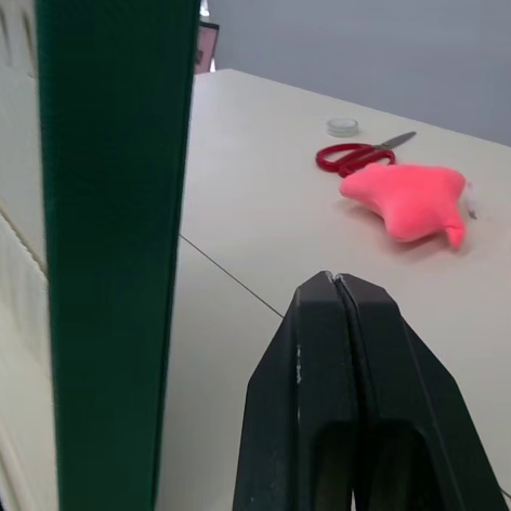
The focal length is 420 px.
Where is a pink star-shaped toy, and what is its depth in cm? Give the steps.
Location: (416, 197)
Edge pixels: (351, 198), (456, 208)
Span in pixels = √((456 − 351)² + (208 − 198)²) = 105 px
Real span ≈ 9.1 cm
Depth = focal length × real span ÷ span in pixels = 420 × 9.1 ÷ 105 = 36.4 cm
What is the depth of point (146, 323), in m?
0.10
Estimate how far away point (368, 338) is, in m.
0.07
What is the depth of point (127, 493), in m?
0.12
